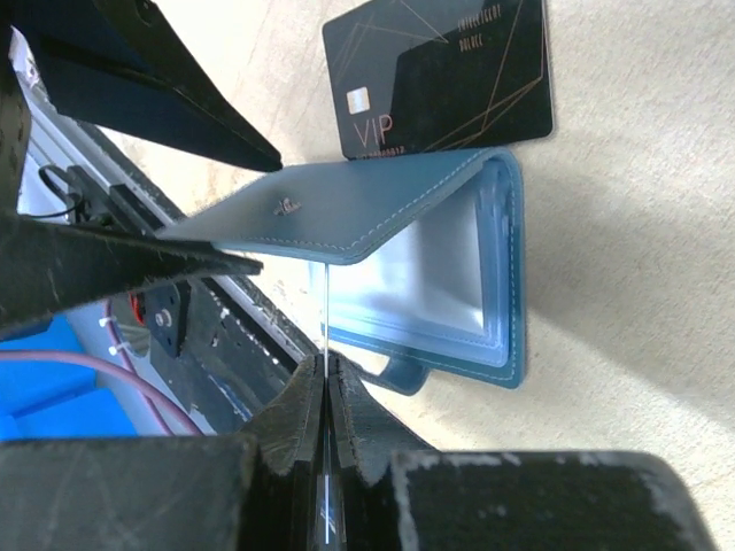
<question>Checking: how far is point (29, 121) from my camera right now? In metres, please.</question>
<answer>Estimated at 0.138 m.</answer>
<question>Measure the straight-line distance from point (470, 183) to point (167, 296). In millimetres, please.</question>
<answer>That's roughly 262 mm.</answer>
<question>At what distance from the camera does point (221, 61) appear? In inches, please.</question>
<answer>Point (221, 61) sits about 10.0 in away.</answer>
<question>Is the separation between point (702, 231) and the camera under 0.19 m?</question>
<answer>Yes</answer>
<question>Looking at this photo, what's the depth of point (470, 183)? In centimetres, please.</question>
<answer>Its depth is about 16.1 cm.</answer>
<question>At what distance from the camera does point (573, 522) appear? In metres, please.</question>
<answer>0.031 m or so.</answer>
